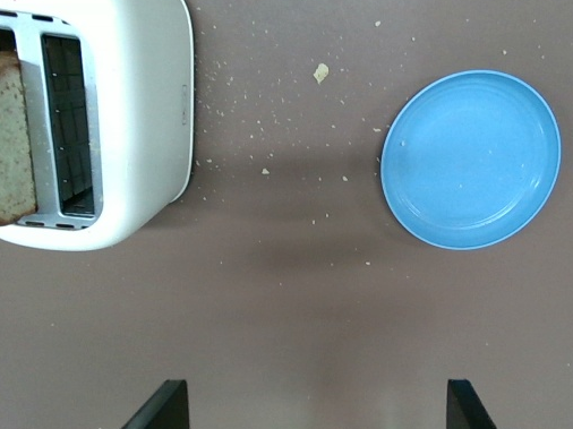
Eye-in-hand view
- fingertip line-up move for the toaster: 15.4 cm left / 18.1 cm up
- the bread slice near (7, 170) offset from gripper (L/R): 21.9 cm left
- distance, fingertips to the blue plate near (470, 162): 38.5 cm
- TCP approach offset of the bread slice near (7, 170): 13.6 cm
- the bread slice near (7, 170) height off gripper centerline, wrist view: 8.6 cm up
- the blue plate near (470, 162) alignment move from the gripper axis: 14.9 cm right / 10.2 cm up
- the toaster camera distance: 28.6 cm
